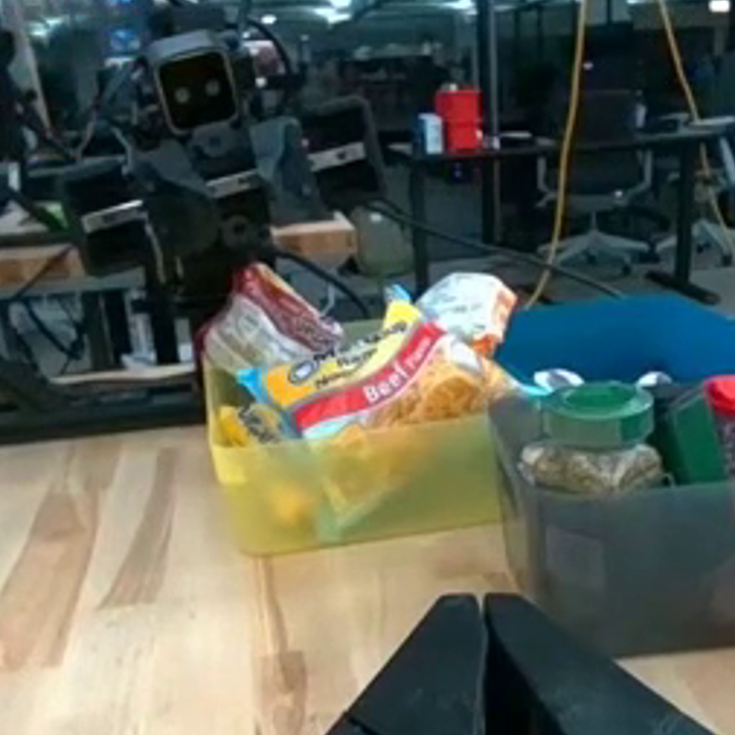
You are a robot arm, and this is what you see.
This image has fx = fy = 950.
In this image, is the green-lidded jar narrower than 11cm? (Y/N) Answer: Y
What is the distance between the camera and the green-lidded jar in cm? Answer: about 38cm
